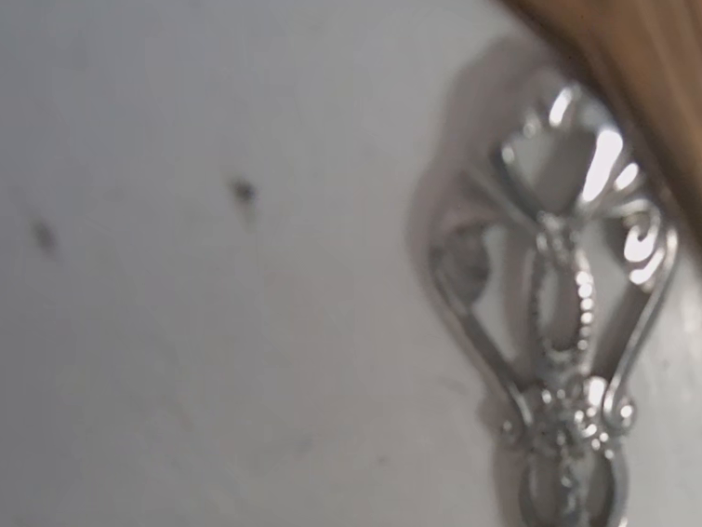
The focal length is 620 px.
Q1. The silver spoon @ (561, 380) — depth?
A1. about 5.4 cm

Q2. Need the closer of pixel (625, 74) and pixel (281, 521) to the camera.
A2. pixel (625, 74)

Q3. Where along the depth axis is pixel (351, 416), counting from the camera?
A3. about 6.0 cm

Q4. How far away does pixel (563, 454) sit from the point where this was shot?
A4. about 5.7 cm

